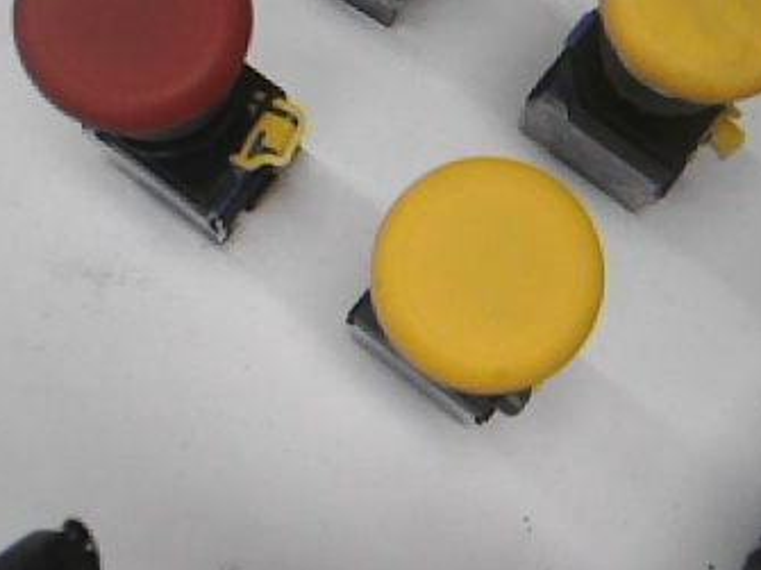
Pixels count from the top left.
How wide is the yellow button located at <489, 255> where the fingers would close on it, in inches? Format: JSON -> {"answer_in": 1.5}
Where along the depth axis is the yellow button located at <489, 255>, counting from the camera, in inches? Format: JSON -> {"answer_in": 7.0}
